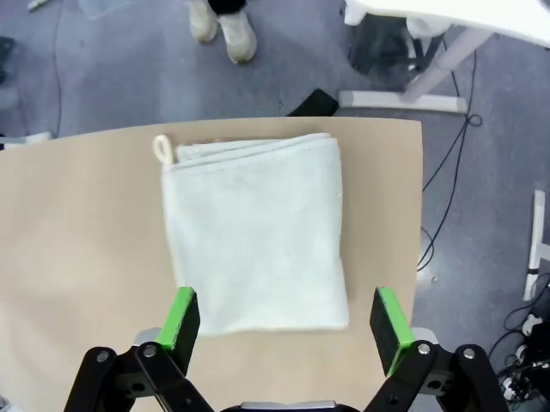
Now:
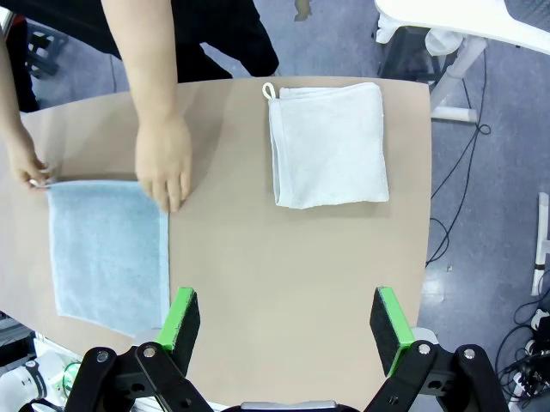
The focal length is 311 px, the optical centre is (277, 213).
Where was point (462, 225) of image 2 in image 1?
[449, 230]
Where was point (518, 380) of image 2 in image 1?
[508, 386]
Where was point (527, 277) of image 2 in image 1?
[519, 282]
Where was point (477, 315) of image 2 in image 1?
[465, 324]
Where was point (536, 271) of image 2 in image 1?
[529, 276]
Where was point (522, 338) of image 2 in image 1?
[513, 344]
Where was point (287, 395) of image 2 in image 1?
out of view
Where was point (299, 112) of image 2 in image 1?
[204, 192]
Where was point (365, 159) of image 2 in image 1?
[311, 273]
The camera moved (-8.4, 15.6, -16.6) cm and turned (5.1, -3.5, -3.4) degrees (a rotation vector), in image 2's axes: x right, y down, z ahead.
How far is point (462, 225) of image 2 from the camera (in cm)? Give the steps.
Match in image 1: (449, 230)
Lens distortion: too large to triangulate
Estimated depth ~ 122.9 cm
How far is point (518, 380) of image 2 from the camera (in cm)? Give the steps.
Match in image 1: (508, 386)
Lens distortion: too large to triangulate
Estimated depth ~ 107.6 cm
